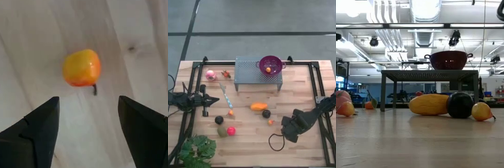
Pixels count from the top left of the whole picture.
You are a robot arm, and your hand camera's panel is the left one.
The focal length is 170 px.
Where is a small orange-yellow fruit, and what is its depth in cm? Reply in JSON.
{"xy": [82, 67], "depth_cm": 12.2}
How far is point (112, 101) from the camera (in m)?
0.16
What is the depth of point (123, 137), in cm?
17.3
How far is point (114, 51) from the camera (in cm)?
14.5
